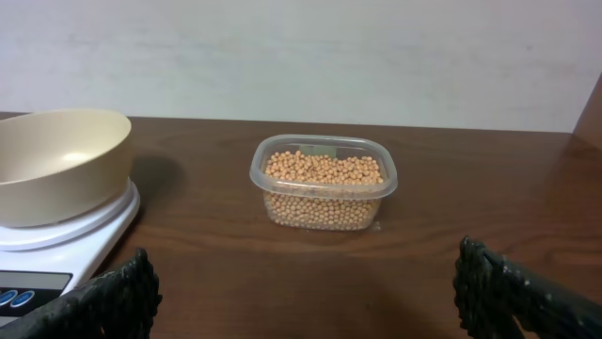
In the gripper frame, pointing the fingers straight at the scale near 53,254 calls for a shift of 230 mm left and 120 mm down.
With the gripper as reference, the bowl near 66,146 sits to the left.
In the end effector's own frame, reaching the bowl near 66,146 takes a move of 288 mm left, 59 mm down and 276 mm forward.
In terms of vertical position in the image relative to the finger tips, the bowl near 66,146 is further up.
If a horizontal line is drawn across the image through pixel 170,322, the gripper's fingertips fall above it.
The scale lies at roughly 282 mm from the camera.
